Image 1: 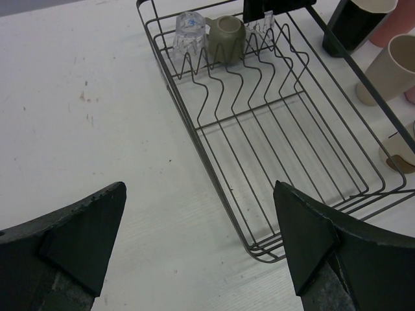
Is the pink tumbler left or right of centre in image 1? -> right
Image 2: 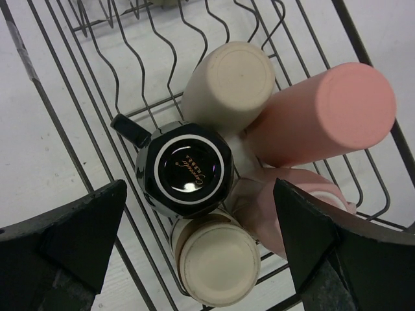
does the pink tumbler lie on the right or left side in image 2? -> right
